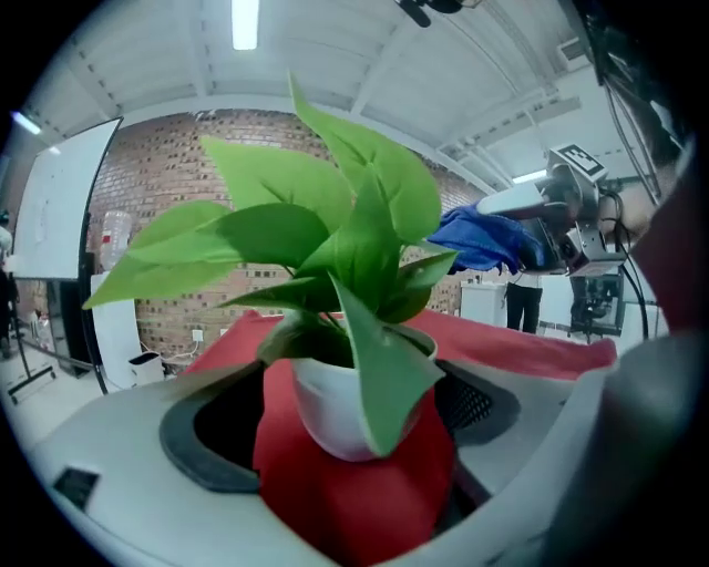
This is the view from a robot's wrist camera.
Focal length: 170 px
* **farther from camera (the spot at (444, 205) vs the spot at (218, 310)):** The spot at (444, 205)
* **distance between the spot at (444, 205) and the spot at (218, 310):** 3.25 metres
